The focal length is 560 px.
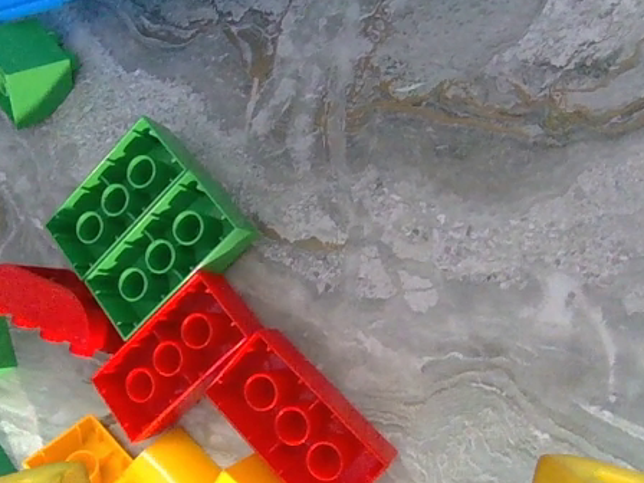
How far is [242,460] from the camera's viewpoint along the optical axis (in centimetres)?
19.6

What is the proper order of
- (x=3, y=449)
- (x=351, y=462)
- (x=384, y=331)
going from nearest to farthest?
(x=351, y=462)
(x=384, y=331)
(x=3, y=449)

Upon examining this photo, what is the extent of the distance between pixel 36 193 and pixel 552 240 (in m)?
0.226

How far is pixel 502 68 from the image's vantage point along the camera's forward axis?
0.670ft

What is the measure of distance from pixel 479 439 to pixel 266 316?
90 millimetres

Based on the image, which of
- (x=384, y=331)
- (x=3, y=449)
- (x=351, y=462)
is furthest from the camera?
(x=3, y=449)

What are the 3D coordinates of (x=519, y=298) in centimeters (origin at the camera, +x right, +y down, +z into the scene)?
(6.7, 2.0, 19.3)

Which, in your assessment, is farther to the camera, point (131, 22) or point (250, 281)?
point (131, 22)

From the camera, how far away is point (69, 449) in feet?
0.736

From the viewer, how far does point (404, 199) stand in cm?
20.9

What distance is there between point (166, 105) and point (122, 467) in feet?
0.507

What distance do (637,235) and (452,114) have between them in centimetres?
7.4

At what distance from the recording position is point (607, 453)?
17.9 cm

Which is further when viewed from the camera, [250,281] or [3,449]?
[3,449]

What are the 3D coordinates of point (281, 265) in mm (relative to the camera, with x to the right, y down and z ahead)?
(-16, 10, 221)

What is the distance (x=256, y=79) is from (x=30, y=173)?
0.121 meters

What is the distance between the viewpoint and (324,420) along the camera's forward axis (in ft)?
0.628

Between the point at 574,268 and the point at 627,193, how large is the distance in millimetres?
29

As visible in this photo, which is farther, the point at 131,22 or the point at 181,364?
the point at 131,22

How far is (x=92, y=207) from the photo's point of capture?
0.233 metres

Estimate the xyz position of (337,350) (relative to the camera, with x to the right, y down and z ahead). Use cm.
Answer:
(0.6, 4.1, 21.0)

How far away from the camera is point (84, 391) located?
24.2cm

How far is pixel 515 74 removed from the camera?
20.3cm
